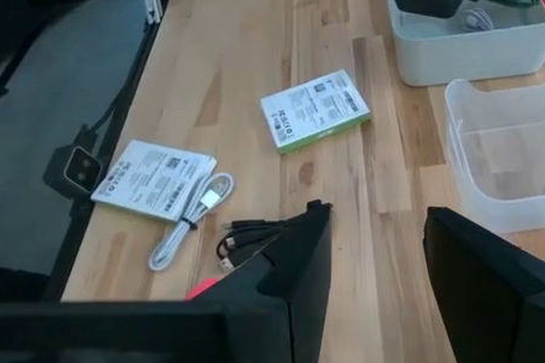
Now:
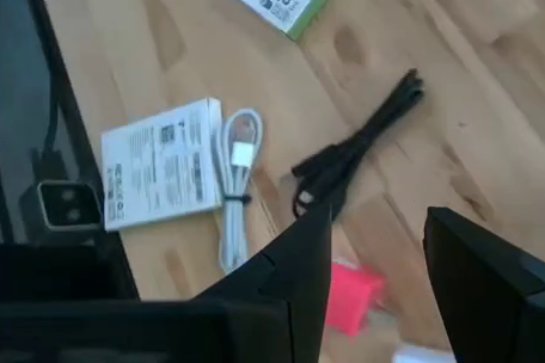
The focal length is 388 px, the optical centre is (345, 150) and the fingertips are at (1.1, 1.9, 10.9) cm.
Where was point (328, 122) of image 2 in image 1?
[270, 207]
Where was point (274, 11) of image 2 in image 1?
[278, 132]
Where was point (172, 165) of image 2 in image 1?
[163, 182]
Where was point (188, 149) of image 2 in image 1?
[179, 178]
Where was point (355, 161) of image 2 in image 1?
[272, 236]
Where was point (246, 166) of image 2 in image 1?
[207, 207]
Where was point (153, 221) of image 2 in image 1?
[125, 208]
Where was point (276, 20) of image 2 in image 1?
[277, 138]
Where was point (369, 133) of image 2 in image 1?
[288, 224]
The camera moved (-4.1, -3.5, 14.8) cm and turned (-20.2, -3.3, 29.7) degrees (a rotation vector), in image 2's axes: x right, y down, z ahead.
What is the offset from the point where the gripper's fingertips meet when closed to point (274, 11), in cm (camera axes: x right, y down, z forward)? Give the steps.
Match in image 1: (278, 132)
Lens distortion: small
With the camera's turn undone = (278, 132) rotated by (20.2, 3.3, -29.7) degrees = (260, 27)
Shift in y = 27 − 11 = 16 px
Pixels from centre = 27 − 150 = -123 px
Depth = (focal length × move down − pixels from centre × move ahead) ÷ shift = (388 × (-3.5) − (-123) × 14.8) ÷ 16 = (-1358 − (-1820.4)) ÷ 16 = 462.4 ÷ 16 = 28.9 cm
Right of the camera = (x − centre x) × depth ÷ focal length = (274 − 345) × 28.9 ÷ 388 = -5.3 cm
Down from the camera = (y − centre y) × depth ÷ focal length = (11 − 150) × 28.9 ÷ 388 = -10.4 cm
From the fingertips = (right, down, depth) − fingertips = (-5.3, -10.4, 28.9) − (1.1, 1.9, 10.9) = (-6.4, -12.3, 18.0) cm
If I closed now, would that point be between the fingertips? no
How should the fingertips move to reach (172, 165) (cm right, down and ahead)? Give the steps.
Match in image 1: (163, 182)
Lens distortion: small
With the camera's turn undone = (163, 182) rotated by (20.2, 3.3, -29.7) degrees = (194, 129)
Shift in y = 129 − 165 = -36 px
Pixels from centre = 129 − 150 = -21 px
Depth = (focal length × move down − pixels from centre × move ahead) ÷ shift = (388 × (-3.5) − (-21) × 14.8) ÷ (-36) = (-1358 − (-310.8)) ÷ (-36) = -1047.2 ÷ (-36) = 29.1 cm
Right of the camera = (x − centre x) × depth ÷ focal length = (172 − 345) × 29.1 ÷ 388 = -13.0 cm
Down from the camera = (y − centre y) × depth ÷ focal length = (165 − 150) × 29.1 ÷ 388 = 1.1 cm
From the fingertips = (right, down, depth) − fingertips = (-13.0, 1.1, 29.1) − (1.1, 1.9, 10.9) = (-14.1, -0.8, 18.2) cm
If I closed now, would that point be between the fingertips? no
